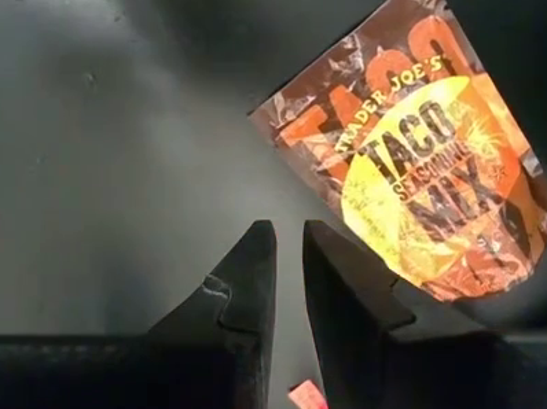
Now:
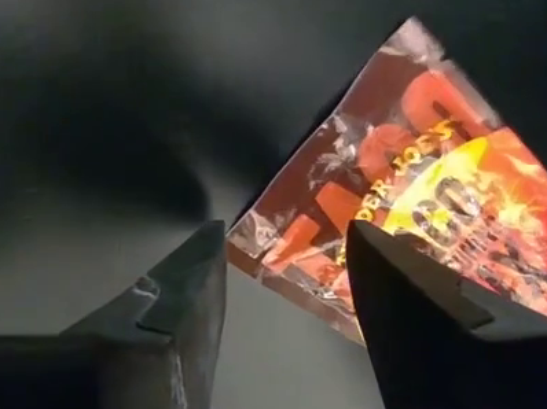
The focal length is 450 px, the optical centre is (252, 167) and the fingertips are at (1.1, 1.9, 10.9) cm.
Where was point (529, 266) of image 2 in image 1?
[482, 186]
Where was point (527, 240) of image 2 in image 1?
[484, 165]
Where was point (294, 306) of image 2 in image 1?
[298, 175]
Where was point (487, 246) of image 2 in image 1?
[452, 163]
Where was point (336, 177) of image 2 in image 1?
[346, 82]
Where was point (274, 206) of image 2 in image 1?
[297, 93]
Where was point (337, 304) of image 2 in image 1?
[328, 180]
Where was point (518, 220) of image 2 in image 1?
[481, 147]
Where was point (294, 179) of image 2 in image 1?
[316, 76]
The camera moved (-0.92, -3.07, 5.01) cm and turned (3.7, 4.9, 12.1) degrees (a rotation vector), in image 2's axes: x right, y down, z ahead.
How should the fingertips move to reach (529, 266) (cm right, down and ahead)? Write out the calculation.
Match in image 1: (482, 186)
Lens distortion: small
Without the rotation = (482, 186) rotated by (-3.7, -4.9, -12.1) degrees = (438, 171)
Shift in y = 171 - 266 = -95 px
Pixels from centre = 171 - 167 = 4 px
Depth = (focal length * move down - pixels from centre * move ahead) / shift = (450 * (-3.07) - 4 * 5.01) / (-95) = (-1381.5 - 20.04) / (-95) = -1401.54 / (-95) = 14.8 cm
Right of the camera ~ 9.3 cm
Down from the camera ~ 3.3 cm
From the fingertips = (right, down, depth) - fingertips = (9.3, 3.3, 14.8) - (1.1, 1.9, 10.9) = (8.2, 1.4, 3.9) cm
Would the fingertips close on that exact spot? no
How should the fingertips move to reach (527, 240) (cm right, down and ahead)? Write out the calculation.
Match in image 1: (484, 165)
Lens distortion: small
Without the rotation = (484, 165) rotated by (-3.7, -4.9, -12.1) degrees = (435, 151)
Shift in x = 435 - 527 = -92 px
Pixels from centre = 435 - 252 = 183 px
Depth = (focal length * move right - pixels from centre * move ahead) / shift = (450 * (-0.92) - 183 * 5.01) / (-92) = (-414 - 916.83) / (-92) = -1330.83 / (-92) = 14.5 cm
Right of the camera = (x - centre x) * depth / focal length = (527 - 252) * 14.5 / 450 = 8.9 cm
Down from the camera = (y - centre y) * depth / focal length = (240 - 167) * 14.5 / 450 = 2.4 cm
From the fingertips = (right, down, depth) - fingertips = (8.9, 2.4, 14.5) - (1.1, 1.9, 10.9) = (7.8, 0.5, 3.6) cm
Would the fingertips close on that exact spot? no
